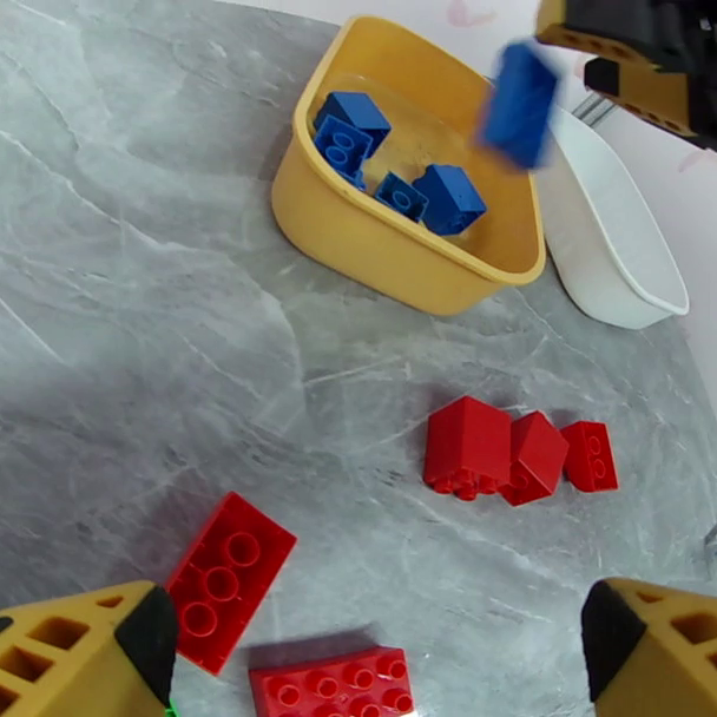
Prompt: Turn this photo upside down. Is the gripper then to the right or left of the blue brick at column 456, row 205?
Response: right

Prompt: If the red lego at column 221, row 580 is pushed straight away from the blue brick at column 456, row 205, which way does the red lego at column 221, row 580 slide in the image, right or left?
Response: left

Prompt: If a depth image from this camera shows near things brighter, would the blue brick at column 456, row 205 appear darker than the red lego at column 221, row 580?
Response: yes

Prompt: Dragging both straight at the camera, does the red lego at column 221, row 580 reach it after the blue brick at column 456, row 205?
Response: no

